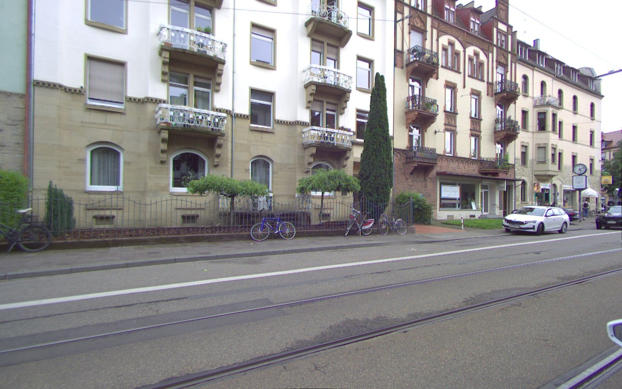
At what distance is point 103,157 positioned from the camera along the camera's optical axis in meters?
14.6

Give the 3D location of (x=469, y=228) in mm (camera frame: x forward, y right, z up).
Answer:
(17101, 8379, -1626)

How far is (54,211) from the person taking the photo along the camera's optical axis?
9.55m

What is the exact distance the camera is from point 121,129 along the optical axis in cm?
1442

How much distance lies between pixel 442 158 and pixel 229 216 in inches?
738

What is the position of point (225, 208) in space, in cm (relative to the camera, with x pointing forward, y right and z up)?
(1543, -425, -53)

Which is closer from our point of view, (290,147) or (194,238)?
(194,238)

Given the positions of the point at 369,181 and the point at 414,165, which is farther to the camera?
the point at 414,165

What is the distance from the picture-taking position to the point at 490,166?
2820 cm

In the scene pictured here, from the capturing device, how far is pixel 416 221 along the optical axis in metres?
20.4

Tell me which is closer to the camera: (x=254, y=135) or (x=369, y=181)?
(x=369, y=181)

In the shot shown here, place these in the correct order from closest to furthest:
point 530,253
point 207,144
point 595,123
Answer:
1. point 530,253
2. point 207,144
3. point 595,123

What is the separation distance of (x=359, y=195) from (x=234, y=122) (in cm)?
770

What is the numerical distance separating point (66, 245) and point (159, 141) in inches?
278

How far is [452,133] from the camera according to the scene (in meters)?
26.7

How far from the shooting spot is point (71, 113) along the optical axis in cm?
1353

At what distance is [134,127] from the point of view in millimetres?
14710

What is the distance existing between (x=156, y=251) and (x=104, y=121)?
9215 mm

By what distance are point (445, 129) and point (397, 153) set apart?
28.2ft

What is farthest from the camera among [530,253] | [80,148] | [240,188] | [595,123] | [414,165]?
[595,123]

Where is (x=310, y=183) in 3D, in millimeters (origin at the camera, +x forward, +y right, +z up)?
(13810, -130, 551)

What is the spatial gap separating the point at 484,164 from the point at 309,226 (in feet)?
75.9

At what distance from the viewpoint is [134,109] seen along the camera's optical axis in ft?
48.3
